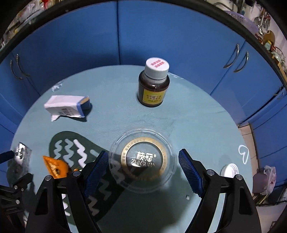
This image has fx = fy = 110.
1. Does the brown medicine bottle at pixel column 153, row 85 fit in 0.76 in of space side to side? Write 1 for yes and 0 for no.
0
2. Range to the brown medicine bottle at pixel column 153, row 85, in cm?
The range from the camera to the brown medicine bottle at pixel column 153, row 85 is 13.0 cm.
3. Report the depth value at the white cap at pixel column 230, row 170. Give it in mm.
The white cap at pixel column 230, row 170 is at a depth of 120 mm.
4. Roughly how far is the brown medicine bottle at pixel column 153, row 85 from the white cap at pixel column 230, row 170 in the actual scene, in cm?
Between the brown medicine bottle at pixel column 153, row 85 and the white cap at pixel column 230, row 170, the distance is 17.2 cm.
